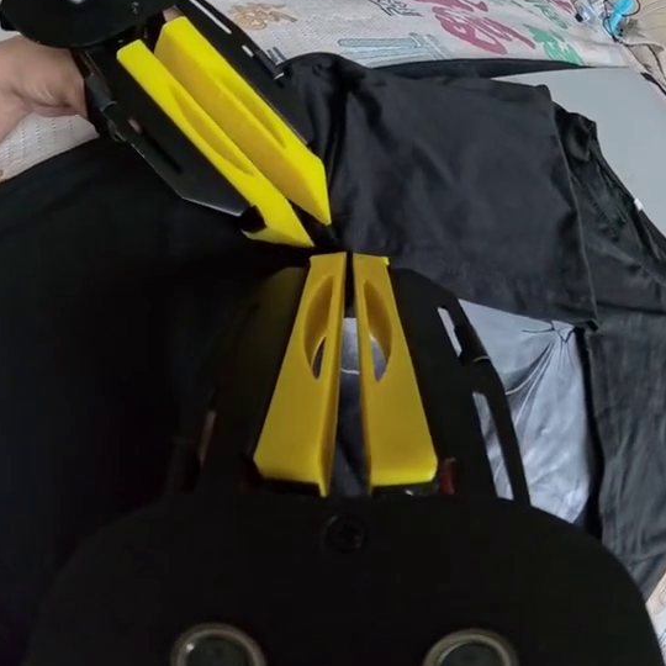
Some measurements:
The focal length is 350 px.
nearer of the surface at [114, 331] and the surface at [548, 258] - The surface at [114, 331].
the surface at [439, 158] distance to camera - 0.32 metres.
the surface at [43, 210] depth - 0.23 metres.
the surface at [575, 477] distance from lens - 0.28 metres.
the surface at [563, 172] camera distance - 0.37 metres.
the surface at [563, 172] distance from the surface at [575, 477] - 0.38 metres.
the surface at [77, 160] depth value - 0.25 metres.
